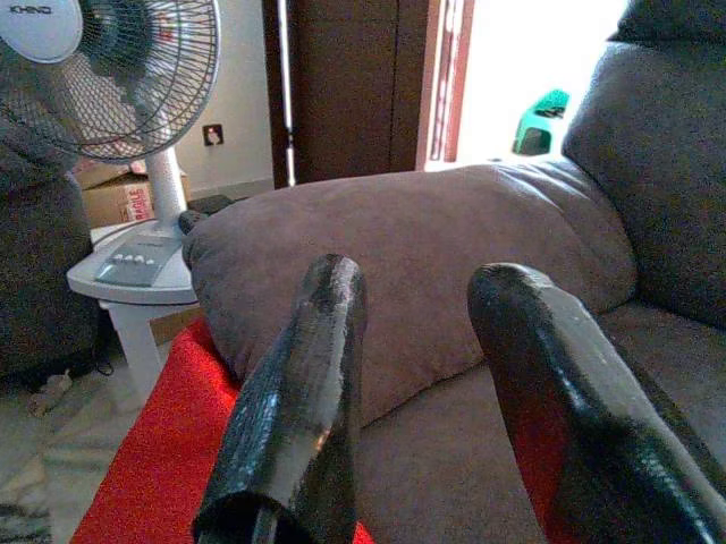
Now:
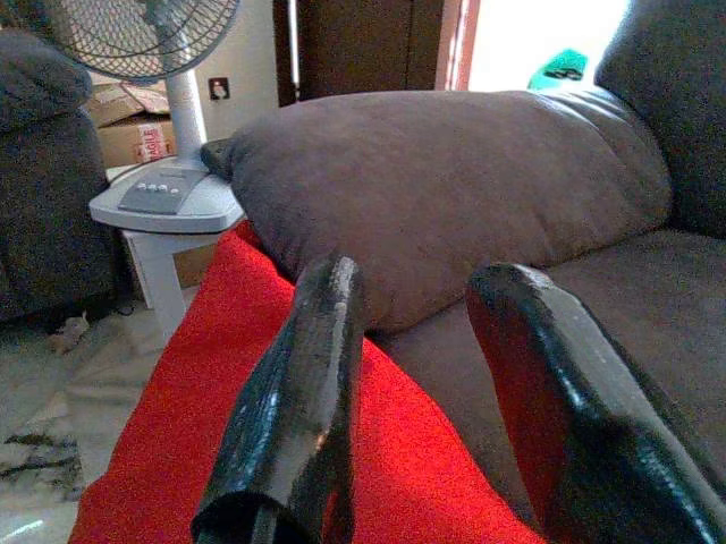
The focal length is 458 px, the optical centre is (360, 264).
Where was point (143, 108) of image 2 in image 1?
[129, 169]
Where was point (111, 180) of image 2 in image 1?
[95, 243]
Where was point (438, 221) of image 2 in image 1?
[385, 325]
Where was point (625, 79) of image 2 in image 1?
[587, 152]
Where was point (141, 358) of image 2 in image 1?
[121, 417]
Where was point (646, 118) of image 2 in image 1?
[608, 193]
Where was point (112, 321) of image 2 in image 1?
[95, 378]
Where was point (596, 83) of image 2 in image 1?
[562, 153]
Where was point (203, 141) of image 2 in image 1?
[182, 208]
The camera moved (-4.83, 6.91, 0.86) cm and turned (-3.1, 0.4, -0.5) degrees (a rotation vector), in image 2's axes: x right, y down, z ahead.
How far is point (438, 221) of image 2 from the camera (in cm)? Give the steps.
Same point in image 1: (385, 325)
Lens distortion: small
Without the rotation = (385, 325) rotated by (3.1, -0.4, 0.5) degrees = (381, 300)
Shift in y = 300 - 221 = 79 px
Pixels from centre = 300 - 264 = 36 px
Depth = (focal length * move down - pixels from centre * move ahead) / shift = (458 * 6.91 - 36 * 0.86) / 79 = (3164.78 - 30.96) / 79 = 3133.82 / 79 = 39.7 cm
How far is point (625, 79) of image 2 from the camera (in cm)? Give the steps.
Same point in image 1: (587, 152)
Lens distortion: small
Without the rotation = (587, 152) rotated by (3.1, -0.4, 0.5) degrees = (587, 128)
Shift in y = 128 - 79 = 49 px
Pixels from centre = 128 - 264 = -136 px
Depth = (focal length * move down - pixels from centre * move ahead) / shift = (458 * 6.91 - (-136) * 0.86) / 49 = (3164.78 - (-116.96)) / 49 = 3281.74 / 49 = 67.0 cm
